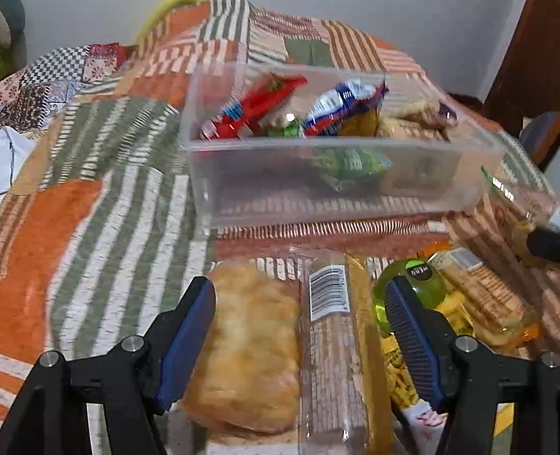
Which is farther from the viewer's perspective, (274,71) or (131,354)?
(274,71)

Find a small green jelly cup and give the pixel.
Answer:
(409, 275)

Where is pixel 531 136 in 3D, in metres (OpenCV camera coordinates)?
(1.419, -0.487, 1.284)

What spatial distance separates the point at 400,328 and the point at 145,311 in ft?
0.469

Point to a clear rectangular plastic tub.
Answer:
(251, 178)

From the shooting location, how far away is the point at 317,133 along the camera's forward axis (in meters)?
0.236

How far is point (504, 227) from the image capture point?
0.176m

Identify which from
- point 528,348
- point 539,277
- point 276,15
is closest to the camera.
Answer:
point 528,348

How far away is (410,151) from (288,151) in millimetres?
86

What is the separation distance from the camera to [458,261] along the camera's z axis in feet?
0.604

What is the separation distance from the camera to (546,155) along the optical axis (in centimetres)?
97.0

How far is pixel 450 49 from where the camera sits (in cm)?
159.0

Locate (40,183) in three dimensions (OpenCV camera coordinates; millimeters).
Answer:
(-254, -39, 255)

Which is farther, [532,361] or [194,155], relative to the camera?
[194,155]

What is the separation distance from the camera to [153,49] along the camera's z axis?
0.588 m

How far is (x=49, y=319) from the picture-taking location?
0.146 meters

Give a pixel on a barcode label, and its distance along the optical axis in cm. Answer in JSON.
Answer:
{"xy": [330, 291], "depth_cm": 15.8}

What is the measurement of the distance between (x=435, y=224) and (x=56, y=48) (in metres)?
1.765

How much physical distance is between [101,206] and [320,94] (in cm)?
23.9

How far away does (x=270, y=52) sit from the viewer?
0.532 meters
